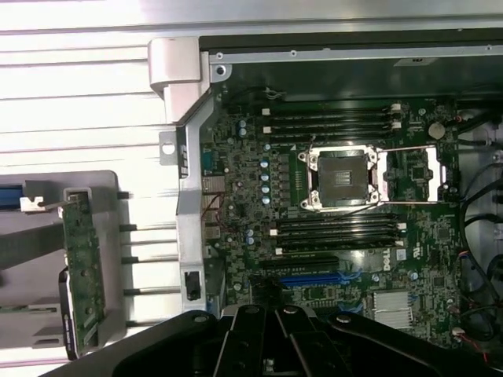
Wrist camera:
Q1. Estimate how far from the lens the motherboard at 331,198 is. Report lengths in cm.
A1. 36.0 centimetres

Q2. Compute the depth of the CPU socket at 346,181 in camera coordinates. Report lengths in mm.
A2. 360 millimetres

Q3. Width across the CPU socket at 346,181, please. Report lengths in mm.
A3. 87 millimetres

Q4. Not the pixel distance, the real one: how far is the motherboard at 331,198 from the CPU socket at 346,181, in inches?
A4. 1.1 inches

